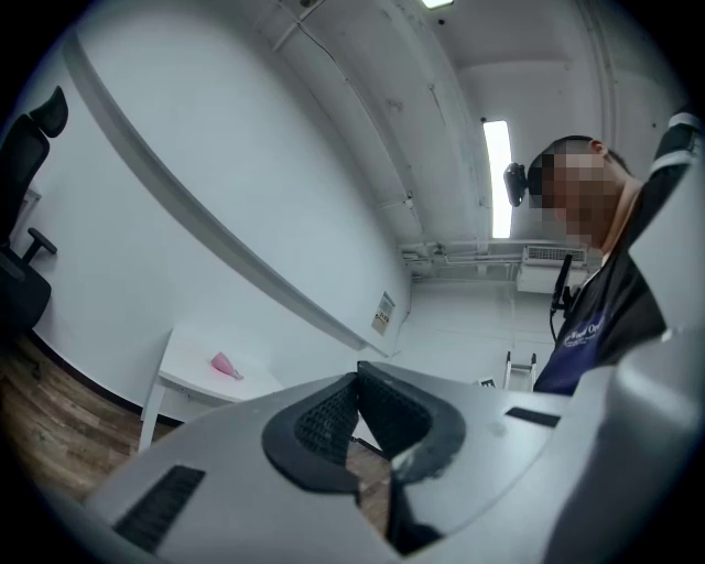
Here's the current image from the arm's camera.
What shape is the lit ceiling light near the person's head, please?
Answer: A long rectangle
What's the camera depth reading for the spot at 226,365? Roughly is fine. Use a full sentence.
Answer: The distance from the camera to the spot at 226,365 is 0.7 m.
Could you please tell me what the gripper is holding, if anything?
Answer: The gripper doesn't appear to be holding anything.
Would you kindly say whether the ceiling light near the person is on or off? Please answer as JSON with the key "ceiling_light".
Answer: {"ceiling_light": "on"}
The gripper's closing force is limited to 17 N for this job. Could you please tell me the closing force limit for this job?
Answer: The closing force limit for this job is 17 N.
